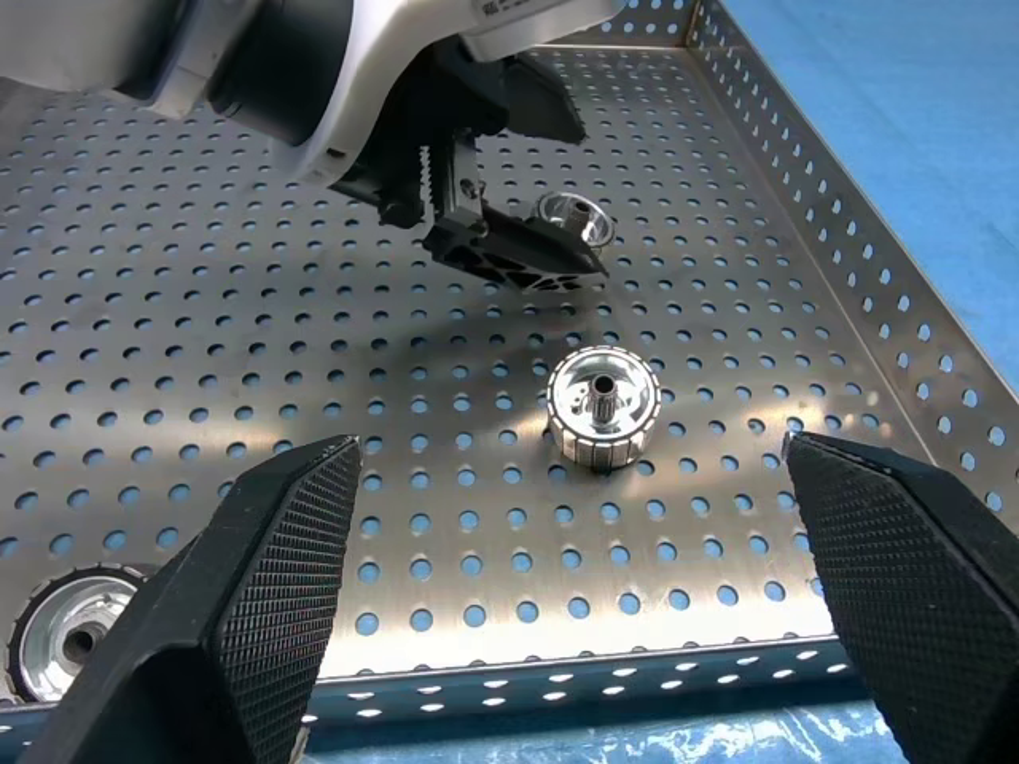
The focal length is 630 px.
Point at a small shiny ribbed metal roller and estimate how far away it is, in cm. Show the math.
Position in the image: (602, 390)
Opposite edges: (604, 346), (604, 470)
Apparent span = 470 - 346 = 124 px
Physical span ≈ 4.4 cm
Depth = focal length × physical span / apparent span = 630 × 4.4 / 124 = 22.4 cm
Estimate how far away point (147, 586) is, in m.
0.063
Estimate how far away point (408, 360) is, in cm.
25.1
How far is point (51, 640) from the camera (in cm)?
16.2
